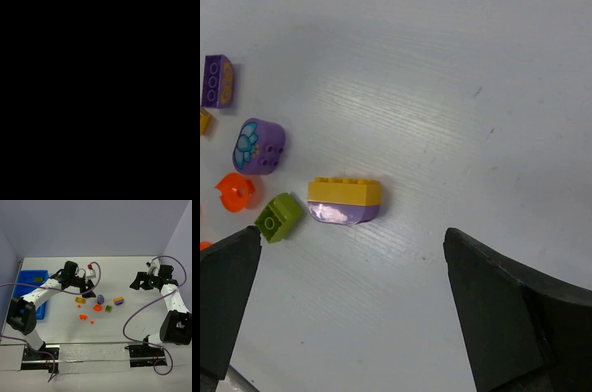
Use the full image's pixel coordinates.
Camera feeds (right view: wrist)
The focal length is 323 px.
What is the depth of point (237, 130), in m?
0.396
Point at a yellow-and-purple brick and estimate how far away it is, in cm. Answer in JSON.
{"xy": [344, 200], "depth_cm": 29.2}
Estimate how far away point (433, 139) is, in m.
0.285
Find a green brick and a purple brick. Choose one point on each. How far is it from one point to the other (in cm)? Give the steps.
Green brick: pixel (278, 217), depth ≈ 33.7 cm
Purple brick: pixel (218, 80), depth ≈ 38.3 cm
Difference across the image ≈ 18.2 cm
Depth difference = 38.3 - 33.7 = 4.6 cm
Straight-line distance = sqrt(difference across the image^2 + depth difference^2) = sqrt(18.2^2 + 4.6^2) = 18.8 cm
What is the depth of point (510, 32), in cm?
25.4
